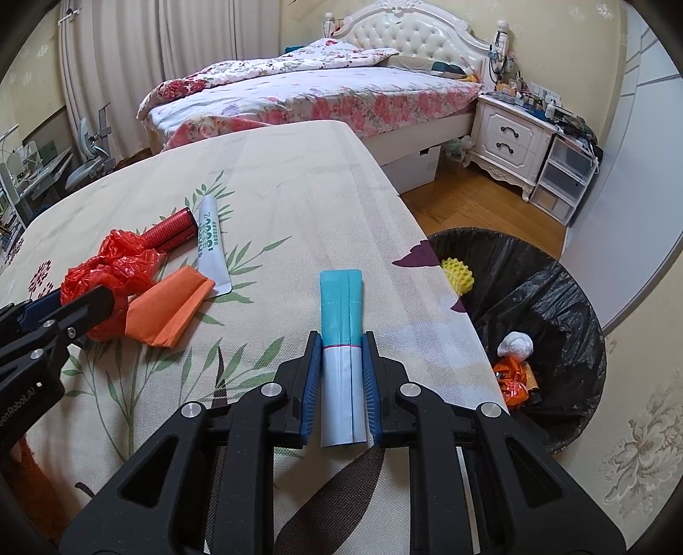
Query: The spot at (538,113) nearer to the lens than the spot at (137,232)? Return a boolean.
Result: false
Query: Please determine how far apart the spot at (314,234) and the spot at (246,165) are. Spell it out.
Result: one hundred fifty-one millimetres
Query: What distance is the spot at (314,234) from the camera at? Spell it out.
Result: one hundred eighty-two millimetres
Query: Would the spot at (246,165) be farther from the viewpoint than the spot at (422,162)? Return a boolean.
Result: false
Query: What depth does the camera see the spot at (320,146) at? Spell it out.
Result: two hundred eighty-four millimetres
